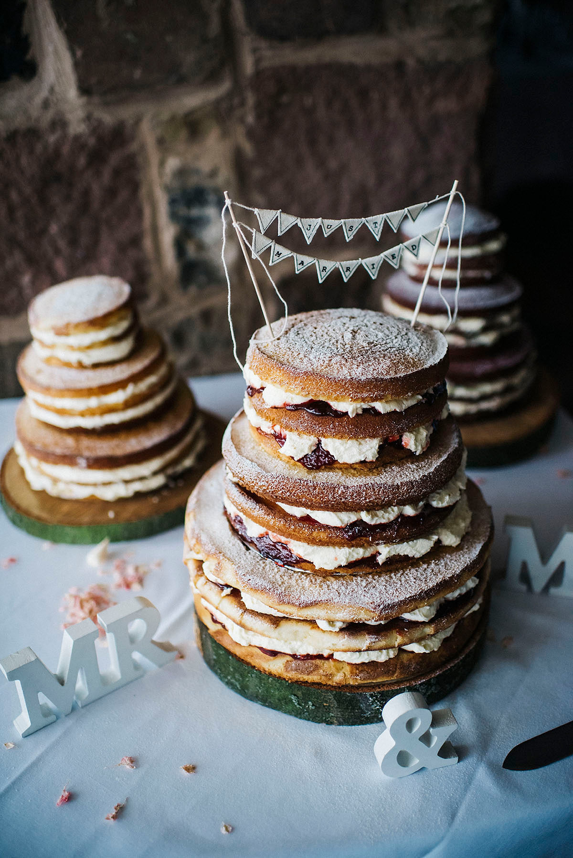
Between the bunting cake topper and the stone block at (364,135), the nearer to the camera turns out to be the bunting cake topper.
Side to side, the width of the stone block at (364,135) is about 15.2 inches.
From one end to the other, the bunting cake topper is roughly 9.0 inches.
